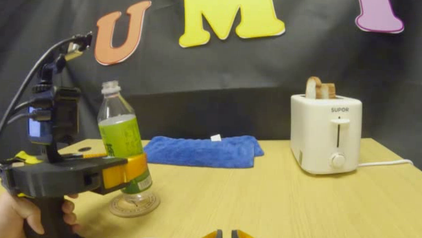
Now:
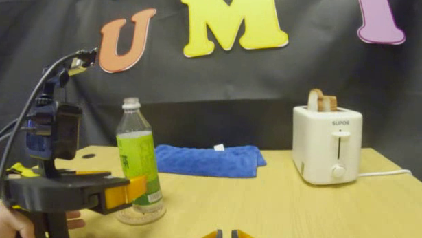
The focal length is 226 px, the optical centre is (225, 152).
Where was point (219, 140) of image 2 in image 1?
[215, 130]
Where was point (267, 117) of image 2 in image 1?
[264, 107]
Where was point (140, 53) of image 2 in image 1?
[135, 44]
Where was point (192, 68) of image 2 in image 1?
[187, 58]
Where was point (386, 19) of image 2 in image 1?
[384, 8]
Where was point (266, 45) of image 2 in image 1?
[262, 33]
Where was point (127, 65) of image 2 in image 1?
[122, 57]
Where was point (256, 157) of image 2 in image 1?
[253, 147]
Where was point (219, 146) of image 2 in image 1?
[215, 136]
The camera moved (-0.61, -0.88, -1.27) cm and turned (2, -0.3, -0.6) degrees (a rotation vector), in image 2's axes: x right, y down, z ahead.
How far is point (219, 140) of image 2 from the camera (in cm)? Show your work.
In image 1: (215, 130)
Lens distortion: small
Corrected for the turn = (215, 130) rotated by (-2, 0.3, 0.6) degrees = (216, 138)
Shift in x = 216 - 219 = -3 px, too small to triangulate
Estimated depth ~ 79.1 cm
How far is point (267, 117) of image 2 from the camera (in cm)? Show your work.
In image 1: (264, 107)
Lens distortion: too large to triangulate
Estimated depth ~ 70.3 cm
